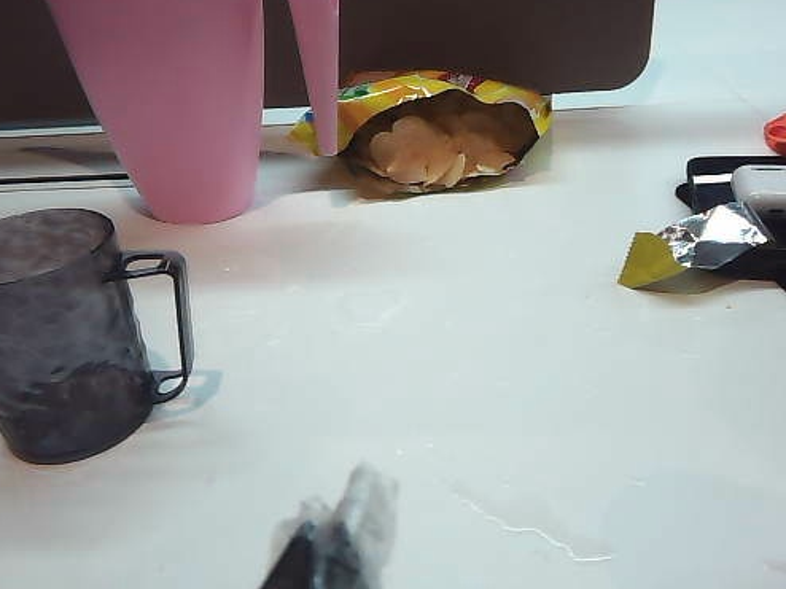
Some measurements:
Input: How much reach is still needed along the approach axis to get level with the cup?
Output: 17.8 cm
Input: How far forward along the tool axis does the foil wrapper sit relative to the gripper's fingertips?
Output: 30.8 cm
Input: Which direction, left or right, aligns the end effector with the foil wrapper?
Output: Right
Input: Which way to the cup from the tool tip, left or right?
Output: Left
